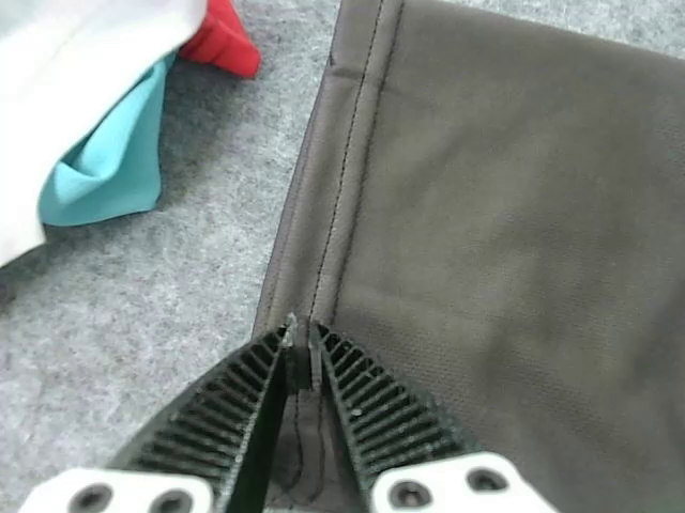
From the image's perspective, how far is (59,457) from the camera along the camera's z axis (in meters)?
0.137

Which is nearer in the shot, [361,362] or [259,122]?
[361,362]

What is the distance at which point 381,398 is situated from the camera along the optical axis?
97mm

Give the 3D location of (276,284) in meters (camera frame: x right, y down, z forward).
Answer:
(-0.016, 0.010, 0.143)

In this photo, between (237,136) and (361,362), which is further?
(237,136)

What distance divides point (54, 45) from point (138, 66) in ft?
0.065

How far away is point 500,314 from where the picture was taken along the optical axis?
148 mm

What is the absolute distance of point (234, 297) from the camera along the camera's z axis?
148mm

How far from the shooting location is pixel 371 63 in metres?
0.161

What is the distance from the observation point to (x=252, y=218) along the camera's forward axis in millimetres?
153

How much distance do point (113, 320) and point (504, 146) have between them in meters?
0.133

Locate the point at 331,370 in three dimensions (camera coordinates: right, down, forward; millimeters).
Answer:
(0, 26, 107)

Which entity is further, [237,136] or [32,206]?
[237,136]

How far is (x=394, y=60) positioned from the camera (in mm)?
162

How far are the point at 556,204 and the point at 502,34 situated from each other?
61 mm

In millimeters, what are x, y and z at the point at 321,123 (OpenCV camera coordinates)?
(-3, -41, 157)

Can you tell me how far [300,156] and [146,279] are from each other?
0.061 m

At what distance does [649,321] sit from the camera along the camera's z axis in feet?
0.498

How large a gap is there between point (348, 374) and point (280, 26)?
12.2cm

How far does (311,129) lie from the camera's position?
0.517 ft

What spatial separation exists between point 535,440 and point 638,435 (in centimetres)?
3.4
